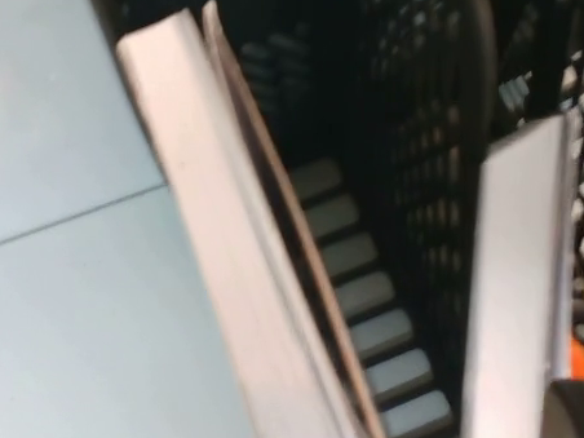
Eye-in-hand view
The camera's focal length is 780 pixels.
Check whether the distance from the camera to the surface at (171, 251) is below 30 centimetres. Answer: no
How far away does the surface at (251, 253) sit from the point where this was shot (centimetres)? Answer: 16.0 centimetres
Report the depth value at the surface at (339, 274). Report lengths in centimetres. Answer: 43.4 centimetres
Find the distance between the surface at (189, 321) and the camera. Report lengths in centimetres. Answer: 45.8 centimetres
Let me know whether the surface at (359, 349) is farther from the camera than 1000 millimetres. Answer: no
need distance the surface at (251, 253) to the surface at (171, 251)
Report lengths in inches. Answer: 12.5 inches
